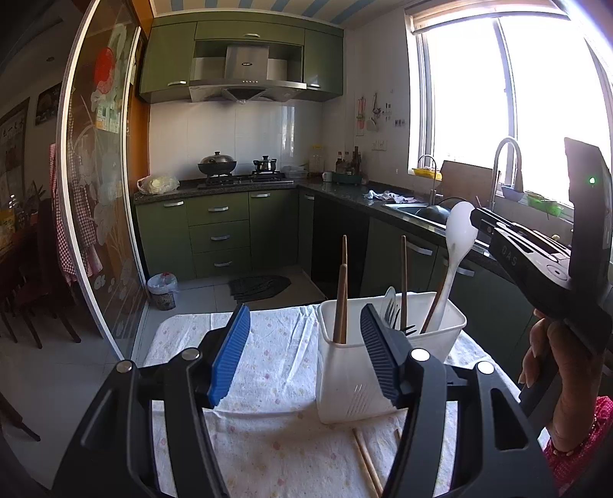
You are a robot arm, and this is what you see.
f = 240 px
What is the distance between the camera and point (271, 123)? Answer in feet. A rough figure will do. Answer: Around 7 ft
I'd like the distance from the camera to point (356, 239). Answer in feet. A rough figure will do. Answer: Around 4 ft
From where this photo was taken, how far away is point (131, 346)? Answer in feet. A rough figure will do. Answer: Around 3 ft
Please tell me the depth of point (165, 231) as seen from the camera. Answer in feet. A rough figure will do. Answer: Around 5 ft
